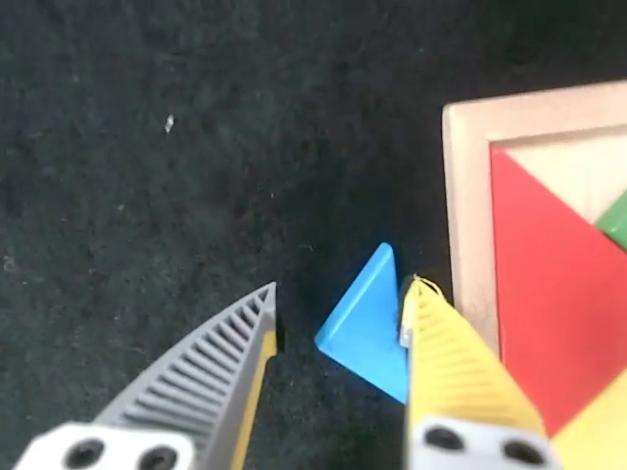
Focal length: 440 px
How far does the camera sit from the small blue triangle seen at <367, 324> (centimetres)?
Somewhere near 12.7 centimetres.
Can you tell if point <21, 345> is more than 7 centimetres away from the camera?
Yes.
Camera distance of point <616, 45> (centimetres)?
That's 11.4 centimetres.
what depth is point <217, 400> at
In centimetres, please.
Point <217, 400> sits about 8.5 centimetres away.
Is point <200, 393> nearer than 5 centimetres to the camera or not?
No.
